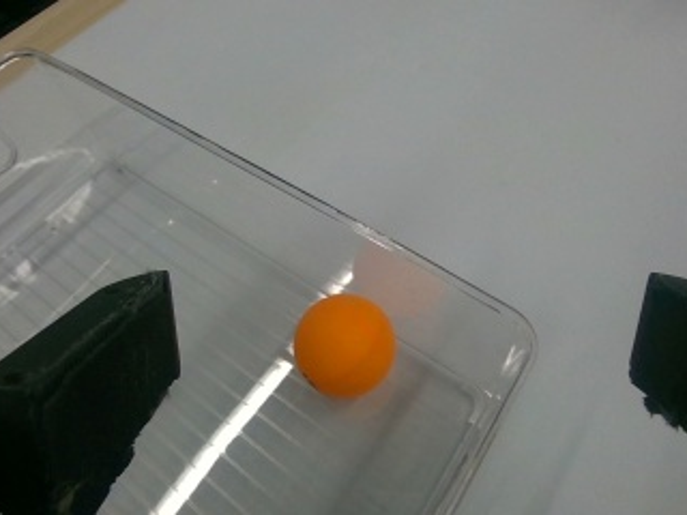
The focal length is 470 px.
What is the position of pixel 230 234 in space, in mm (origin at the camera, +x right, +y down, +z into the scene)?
(-59, -12, 246)

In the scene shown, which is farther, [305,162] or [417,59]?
[417,59]

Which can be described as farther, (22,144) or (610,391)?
(22,144)

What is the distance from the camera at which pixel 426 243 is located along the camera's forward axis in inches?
9.08

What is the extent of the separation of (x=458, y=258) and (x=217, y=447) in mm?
136

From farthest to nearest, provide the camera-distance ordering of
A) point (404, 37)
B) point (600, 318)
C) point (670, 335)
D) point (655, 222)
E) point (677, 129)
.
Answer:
point (404, 37), point (677, 129), point (655, 222), point (600, 318), point (670, 335)

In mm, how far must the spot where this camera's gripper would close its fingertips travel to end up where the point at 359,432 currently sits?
102

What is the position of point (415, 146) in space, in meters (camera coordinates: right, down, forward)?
(0.041, -0.063, 0.262)

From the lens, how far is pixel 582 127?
0.257 meters

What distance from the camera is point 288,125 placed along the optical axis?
0.281 meters

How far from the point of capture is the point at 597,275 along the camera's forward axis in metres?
0.212

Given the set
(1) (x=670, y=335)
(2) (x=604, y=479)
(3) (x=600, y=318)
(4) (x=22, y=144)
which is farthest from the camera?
(4) (x=22, y=144)

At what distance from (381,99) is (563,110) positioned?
0.107m

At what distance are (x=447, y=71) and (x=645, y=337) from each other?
24.6 cm

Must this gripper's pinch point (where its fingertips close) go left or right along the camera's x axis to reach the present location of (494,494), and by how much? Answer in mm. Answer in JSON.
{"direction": "right", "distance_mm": 43}

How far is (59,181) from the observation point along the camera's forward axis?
0.914 feet

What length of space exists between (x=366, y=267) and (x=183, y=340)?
92mm

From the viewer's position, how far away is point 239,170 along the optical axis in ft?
0.566

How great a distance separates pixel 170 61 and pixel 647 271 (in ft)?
1.044

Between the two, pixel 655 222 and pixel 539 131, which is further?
pixel 539 131

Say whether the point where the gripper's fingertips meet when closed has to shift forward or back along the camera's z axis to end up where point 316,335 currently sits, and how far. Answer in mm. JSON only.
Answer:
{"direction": "forward", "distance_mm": 58}

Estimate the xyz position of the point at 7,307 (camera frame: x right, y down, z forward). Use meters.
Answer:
(-0.169, 0.025, 0.238)

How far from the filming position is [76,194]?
27.1 centimetres

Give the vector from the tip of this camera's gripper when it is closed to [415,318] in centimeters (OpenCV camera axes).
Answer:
(1.8, 2.2, 10.0)

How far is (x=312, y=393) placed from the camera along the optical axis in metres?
0.200

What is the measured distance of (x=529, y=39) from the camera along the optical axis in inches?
11.73

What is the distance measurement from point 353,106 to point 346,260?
108 mm
